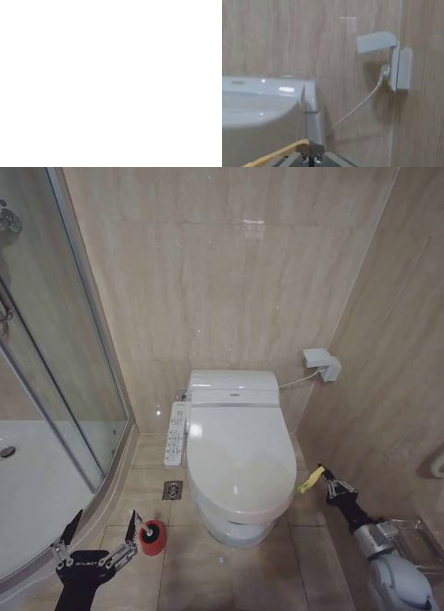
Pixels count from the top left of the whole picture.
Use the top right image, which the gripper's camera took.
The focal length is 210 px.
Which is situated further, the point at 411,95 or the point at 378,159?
the point at 378,159

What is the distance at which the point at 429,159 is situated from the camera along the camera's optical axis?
48.5 cm

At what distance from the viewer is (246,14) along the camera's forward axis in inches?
30.38

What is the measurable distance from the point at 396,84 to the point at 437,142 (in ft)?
0.708

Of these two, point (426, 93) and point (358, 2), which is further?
point (358, 2)

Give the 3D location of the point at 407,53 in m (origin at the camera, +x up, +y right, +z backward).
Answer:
(0.065, 0.213, -0.630)

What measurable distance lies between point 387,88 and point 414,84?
187 mm

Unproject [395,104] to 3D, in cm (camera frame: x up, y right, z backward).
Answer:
(-5.5, 21.9, -77.1)

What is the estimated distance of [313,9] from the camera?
2.535ft

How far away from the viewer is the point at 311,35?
780mm

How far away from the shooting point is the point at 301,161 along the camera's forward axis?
15.8 centimetres

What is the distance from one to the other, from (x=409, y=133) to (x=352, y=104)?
230mm

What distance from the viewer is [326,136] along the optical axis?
2.652 ft

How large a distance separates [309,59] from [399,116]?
355 mm

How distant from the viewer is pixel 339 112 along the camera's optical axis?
2.620ft

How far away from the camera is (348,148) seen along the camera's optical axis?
80.3cm

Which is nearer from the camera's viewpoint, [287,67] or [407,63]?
[407,63]
